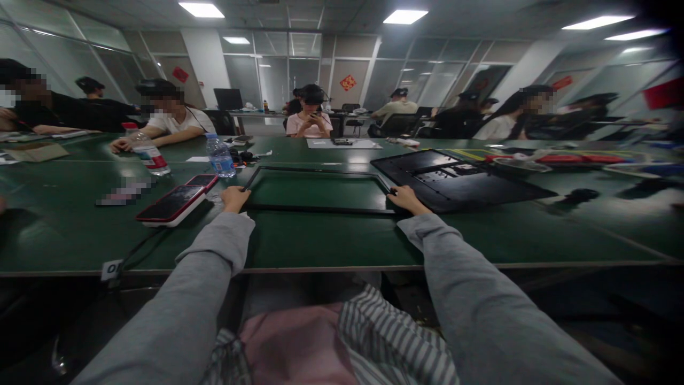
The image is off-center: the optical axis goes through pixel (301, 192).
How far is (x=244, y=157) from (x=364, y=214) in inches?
25.82

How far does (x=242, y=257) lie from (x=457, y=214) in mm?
547

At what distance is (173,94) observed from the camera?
1160 millimetres

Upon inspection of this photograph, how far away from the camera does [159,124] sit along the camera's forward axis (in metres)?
1.250

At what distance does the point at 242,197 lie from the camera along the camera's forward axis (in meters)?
0.438

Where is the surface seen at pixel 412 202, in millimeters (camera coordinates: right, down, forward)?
(292, 36, 437)

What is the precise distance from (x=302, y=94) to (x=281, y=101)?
672.3 centimetres

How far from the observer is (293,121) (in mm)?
1552

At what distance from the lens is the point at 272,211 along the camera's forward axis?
1.457 feet

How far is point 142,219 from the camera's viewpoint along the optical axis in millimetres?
380

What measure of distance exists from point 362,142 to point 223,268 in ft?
4.047

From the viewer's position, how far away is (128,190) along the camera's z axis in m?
0.479

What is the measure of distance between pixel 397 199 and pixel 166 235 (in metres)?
0.583

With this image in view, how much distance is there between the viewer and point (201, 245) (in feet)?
0.891

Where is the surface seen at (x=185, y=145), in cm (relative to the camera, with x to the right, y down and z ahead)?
(-80.0, -42.0, 113.6)

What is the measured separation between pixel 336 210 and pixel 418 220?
189 mm

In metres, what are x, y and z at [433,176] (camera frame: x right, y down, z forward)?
(0.502, -0.078, 0.629)

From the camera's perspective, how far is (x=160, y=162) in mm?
650
